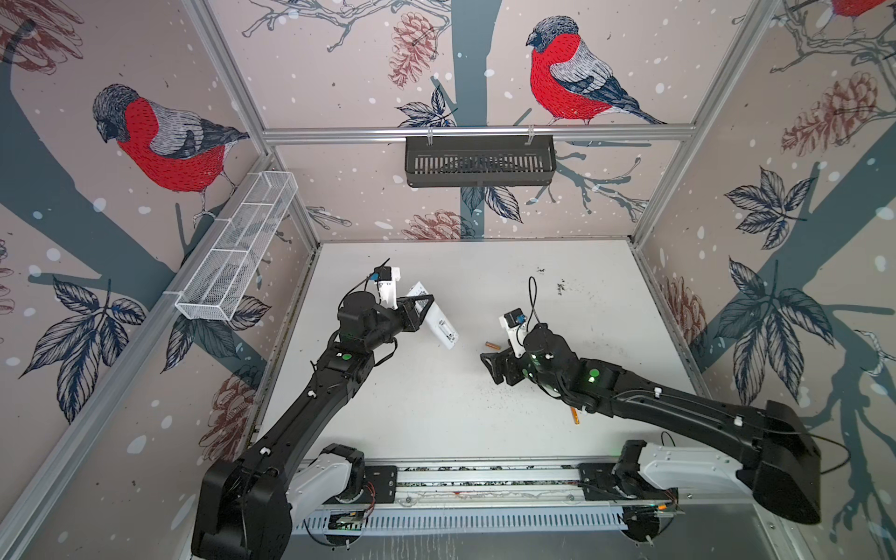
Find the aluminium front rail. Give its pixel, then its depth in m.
(447, 485), 0.762 m
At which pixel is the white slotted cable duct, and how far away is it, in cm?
(616, 521), 70.4 cm
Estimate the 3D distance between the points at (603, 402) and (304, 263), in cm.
110.9
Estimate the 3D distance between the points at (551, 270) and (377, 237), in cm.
65.0
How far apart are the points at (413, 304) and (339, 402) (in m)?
0.24
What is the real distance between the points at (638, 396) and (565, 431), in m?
0.37
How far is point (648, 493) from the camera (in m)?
0.72
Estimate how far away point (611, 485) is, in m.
0.74
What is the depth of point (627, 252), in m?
1.22
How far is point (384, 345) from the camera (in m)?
0.69
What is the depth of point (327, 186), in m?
1.13
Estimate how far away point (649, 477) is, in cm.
61.3
